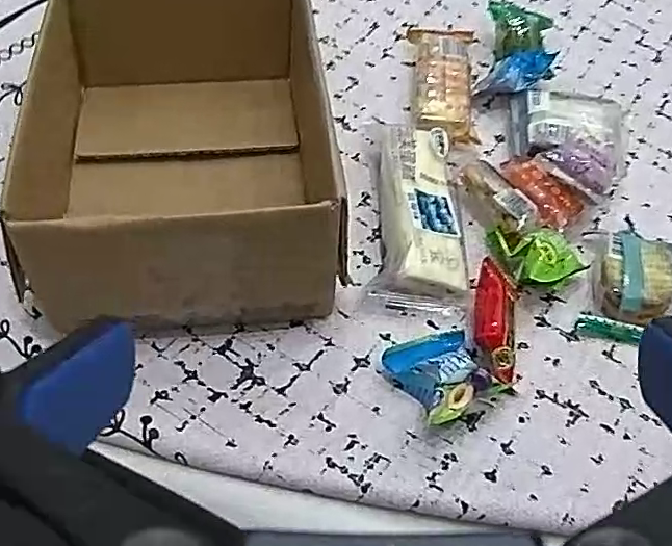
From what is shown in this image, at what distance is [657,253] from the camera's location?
42.9 cm

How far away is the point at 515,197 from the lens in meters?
0.44

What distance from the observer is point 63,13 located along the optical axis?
43.2 centimetres

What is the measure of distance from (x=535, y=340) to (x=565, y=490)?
0.294 feet

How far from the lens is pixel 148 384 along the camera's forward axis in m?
0.38

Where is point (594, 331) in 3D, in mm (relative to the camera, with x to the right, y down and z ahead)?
(142, 35, 413)

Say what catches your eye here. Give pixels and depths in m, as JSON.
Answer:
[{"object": "snacks", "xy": [491, 195], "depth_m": 0.441}, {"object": "cardboard box", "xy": [179, 153], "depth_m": 0.463}]

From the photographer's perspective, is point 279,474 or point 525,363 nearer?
point 279,474

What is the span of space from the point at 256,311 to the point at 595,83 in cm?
31.9

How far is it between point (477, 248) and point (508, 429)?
0.12 meters

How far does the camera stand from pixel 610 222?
464 millimetres

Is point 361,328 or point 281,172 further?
point 281,172

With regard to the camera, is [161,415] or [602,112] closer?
[161,415]

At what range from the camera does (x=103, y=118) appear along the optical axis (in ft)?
1.57

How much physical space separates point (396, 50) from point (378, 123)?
7.6 centimetres

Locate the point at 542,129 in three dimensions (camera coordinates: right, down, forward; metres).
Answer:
(0.133, -0.091, 0.481)

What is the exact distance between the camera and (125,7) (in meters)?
0.45

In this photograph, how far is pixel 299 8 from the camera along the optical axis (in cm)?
43.8
